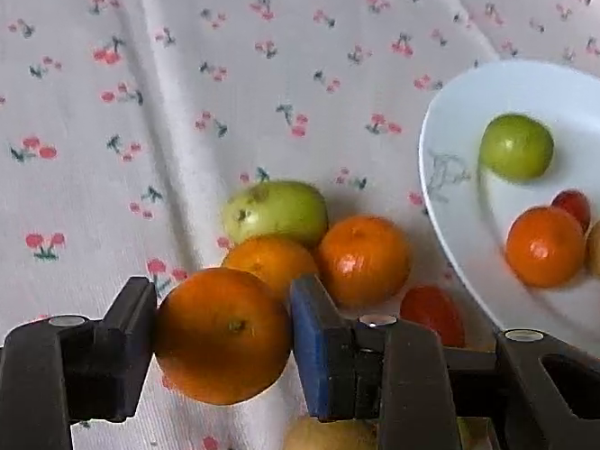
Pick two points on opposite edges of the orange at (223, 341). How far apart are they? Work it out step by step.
True size ≈ 3.0 cm
Edges: (223, 266), (223, 405)
Size in the image = 405 - 266 = 139 px
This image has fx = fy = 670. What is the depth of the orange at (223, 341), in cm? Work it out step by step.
Distance = focal length · true size / size in the image = 670 · 3.0 / 139 = 14.5 cm
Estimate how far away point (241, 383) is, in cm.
13.4
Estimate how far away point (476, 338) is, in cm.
22.5
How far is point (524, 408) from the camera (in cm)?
7.6
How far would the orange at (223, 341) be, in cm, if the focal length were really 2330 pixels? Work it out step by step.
Distance = focal length · true size / size in the image = 2330 · 3.0 / 139 = 50.3 cm
